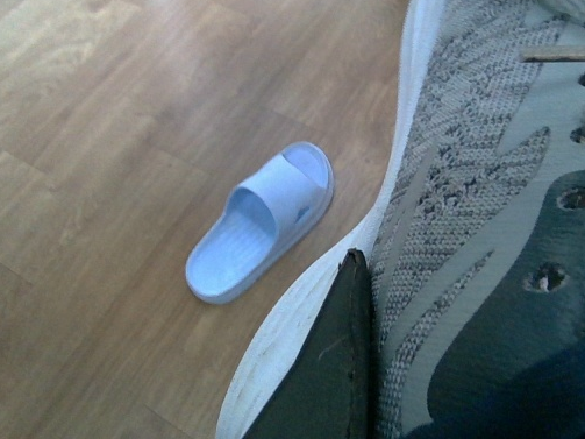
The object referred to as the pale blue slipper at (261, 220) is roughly 0.234 m long.
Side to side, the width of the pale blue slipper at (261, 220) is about 0.100 m.
